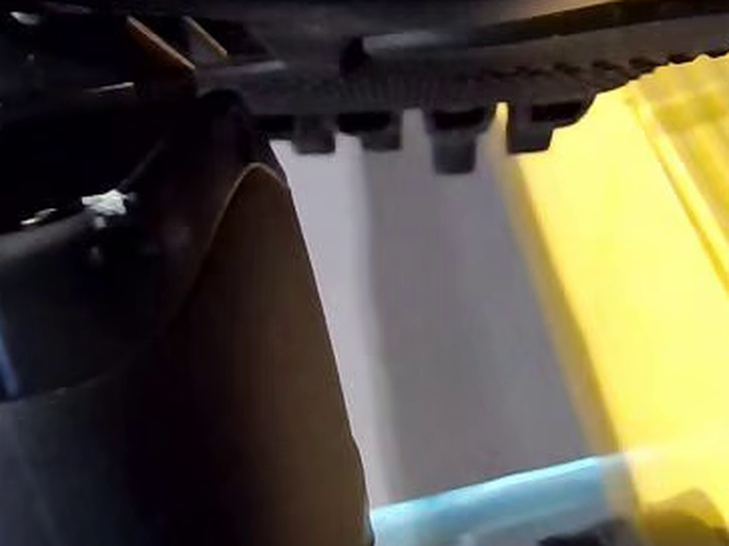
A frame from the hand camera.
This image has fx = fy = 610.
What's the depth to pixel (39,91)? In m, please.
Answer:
Close to 0.067 m.
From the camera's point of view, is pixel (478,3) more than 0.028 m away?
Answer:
Yes
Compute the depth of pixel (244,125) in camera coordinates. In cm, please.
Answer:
Somewhere near 7.2 cm.
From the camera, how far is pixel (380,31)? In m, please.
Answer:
Depth: 0.064 m.
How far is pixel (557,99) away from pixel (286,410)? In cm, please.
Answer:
Around 5.8 cm.
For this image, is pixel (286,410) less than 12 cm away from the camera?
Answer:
Yes
